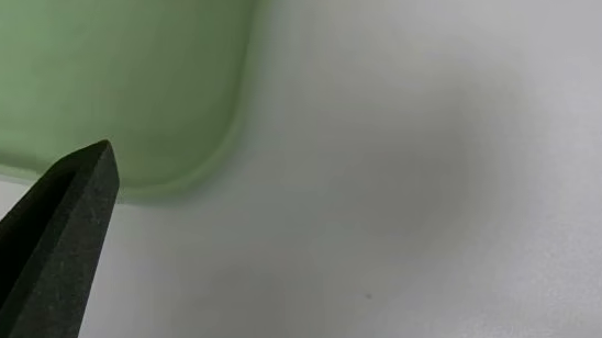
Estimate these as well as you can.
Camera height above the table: 231 millimeters.
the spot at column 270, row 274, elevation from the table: 0 millimeters.
